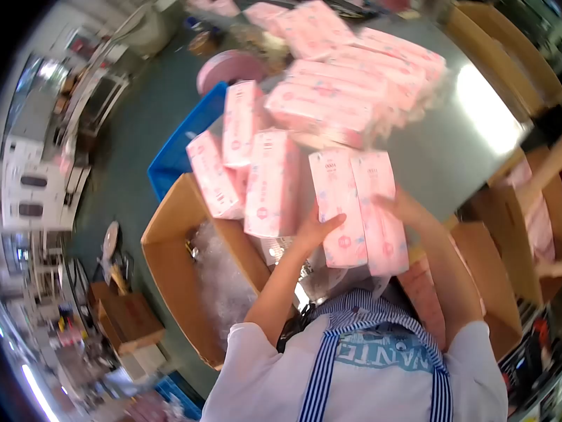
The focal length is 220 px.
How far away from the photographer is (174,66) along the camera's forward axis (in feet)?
6.170

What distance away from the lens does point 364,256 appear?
41.0cm

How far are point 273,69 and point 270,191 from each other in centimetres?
47.7

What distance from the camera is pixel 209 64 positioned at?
1170 millimetres

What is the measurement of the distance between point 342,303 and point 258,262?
246mm

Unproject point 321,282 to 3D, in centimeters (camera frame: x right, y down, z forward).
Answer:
(10.8, 19.3, 55.9)

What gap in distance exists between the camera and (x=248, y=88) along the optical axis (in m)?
0.528

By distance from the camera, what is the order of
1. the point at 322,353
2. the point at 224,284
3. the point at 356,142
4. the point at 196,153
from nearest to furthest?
1. the point at 322,353
2. the point at 356,142
3. the point at 196,153
4. the point at 224,284

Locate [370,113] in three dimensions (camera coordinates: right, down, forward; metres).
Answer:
(0.199, -0.229, 0.432)

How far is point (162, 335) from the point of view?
186.7 centimetres

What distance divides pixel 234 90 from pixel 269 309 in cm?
56.8

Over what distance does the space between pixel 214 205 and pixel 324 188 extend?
0.913ft

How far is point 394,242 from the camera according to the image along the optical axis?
15.40 inches

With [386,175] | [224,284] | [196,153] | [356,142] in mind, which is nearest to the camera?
[386,175]

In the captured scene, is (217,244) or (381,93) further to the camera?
(217,244)

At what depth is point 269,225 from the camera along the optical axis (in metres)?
0.482

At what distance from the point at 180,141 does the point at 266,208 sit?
104.0 cm

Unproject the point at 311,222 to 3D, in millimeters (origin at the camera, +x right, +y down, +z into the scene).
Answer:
(62, 23, 444)

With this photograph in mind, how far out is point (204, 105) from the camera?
1128mm

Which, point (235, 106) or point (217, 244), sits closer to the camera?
point (235, 106)

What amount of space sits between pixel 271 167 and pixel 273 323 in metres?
0.333

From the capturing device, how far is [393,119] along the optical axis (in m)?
0.506

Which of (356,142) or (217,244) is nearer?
(356,142)
